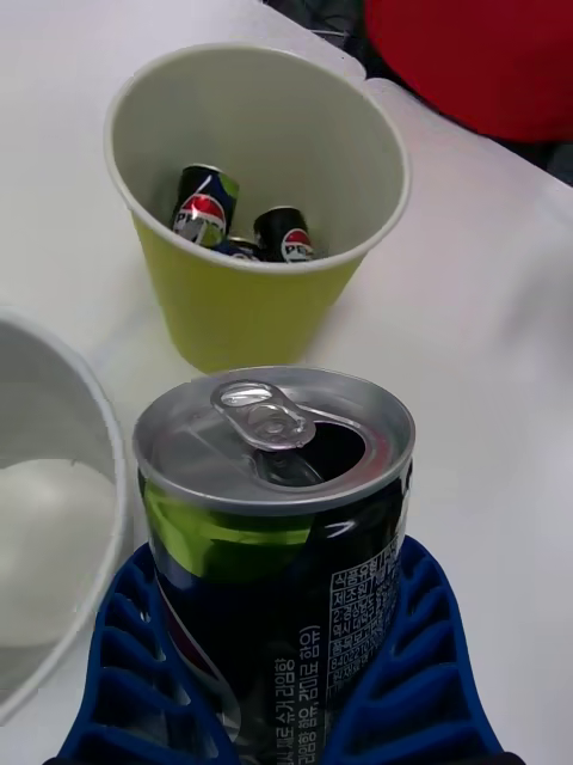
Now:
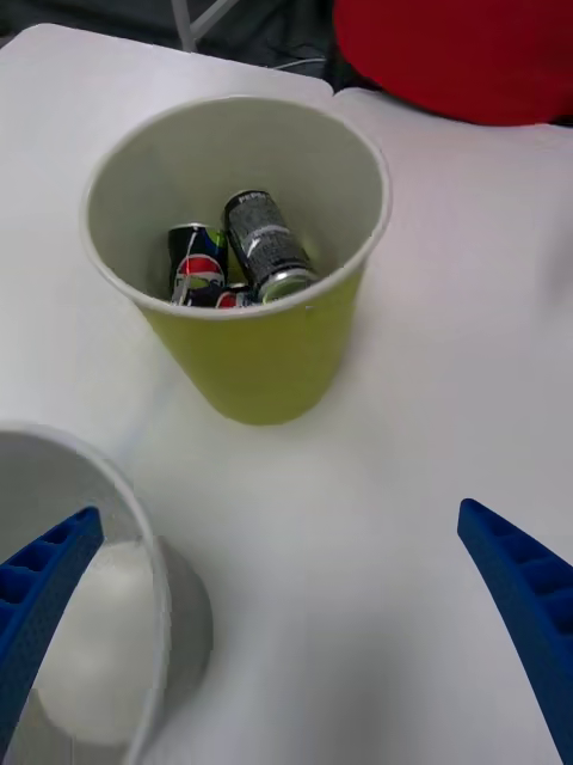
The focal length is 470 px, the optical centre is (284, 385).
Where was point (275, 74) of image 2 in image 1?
[313, 39]
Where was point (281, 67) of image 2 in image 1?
[316, 32]
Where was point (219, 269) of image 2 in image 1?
[222, 216]
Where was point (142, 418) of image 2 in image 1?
[104, 342]
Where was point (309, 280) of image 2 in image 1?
[309, 253]
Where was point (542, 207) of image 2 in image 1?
[524, 249]
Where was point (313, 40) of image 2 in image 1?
[352, 15]
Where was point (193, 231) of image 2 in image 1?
[210, 173]
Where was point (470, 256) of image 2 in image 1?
[451, 275]
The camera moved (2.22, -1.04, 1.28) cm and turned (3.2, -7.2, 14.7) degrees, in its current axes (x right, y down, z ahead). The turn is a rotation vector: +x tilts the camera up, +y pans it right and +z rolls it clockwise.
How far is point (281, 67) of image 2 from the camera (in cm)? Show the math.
In image 1: (316, 32)
Lens distortion: small
Corrected for the turn = (316, 32) rotated by (-3.2, 7.2, -14.7) degrees = (288, 66)
Disparity in x = 288 - 281 = 7 px, too small to triangulate
Depth by eye ≈ 214.2 cm
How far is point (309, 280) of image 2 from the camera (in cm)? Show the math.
In image 1: (309, 253)
Lens distortion: small
Corrected for the turn = (309, 253) rotated by (-3.2, 7.2, -14.7) degrees = (336, 270)
Disparity in x = 336 - 309 = 27 px
Pixels from centre = 336 - 284 = 52 px
Depth = (focal length × move right - pixels from centre × move ahead) / disparity = (470 × 2.22 - 52 × 1.28) / 27 = (1043.4 - 66.56) / 27 = 976.84 / 27 = 36.2 cm
